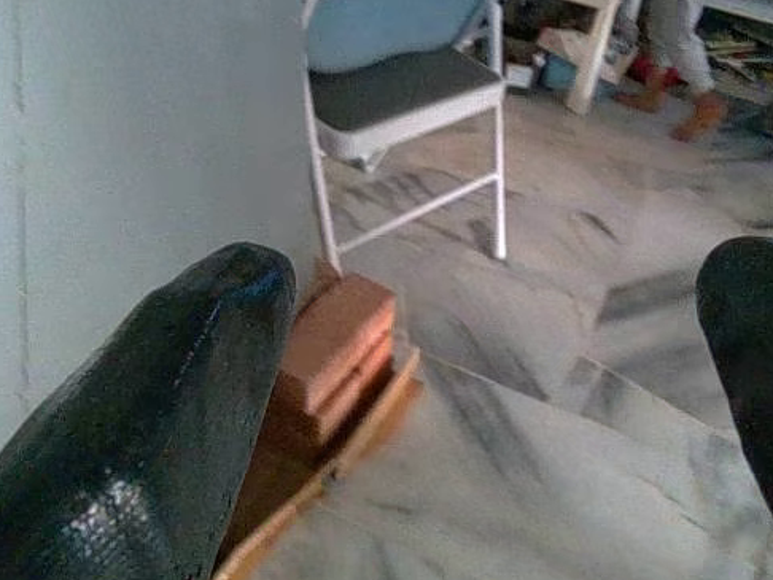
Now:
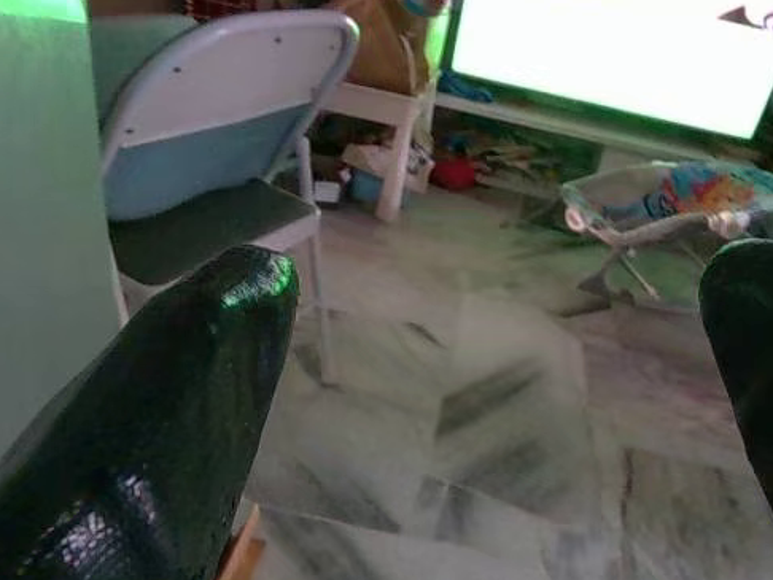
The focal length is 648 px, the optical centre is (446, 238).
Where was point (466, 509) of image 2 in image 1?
[616, 394]
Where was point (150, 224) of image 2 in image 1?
[345, 78]
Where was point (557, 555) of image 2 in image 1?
[705, 456]
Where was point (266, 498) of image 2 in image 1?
[428, 347]
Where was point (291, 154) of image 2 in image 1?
[483, 22]
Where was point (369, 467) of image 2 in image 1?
[526, 339]
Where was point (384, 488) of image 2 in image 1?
[537, 359]
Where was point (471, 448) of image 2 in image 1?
[631, 340]
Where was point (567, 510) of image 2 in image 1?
[723, 417]
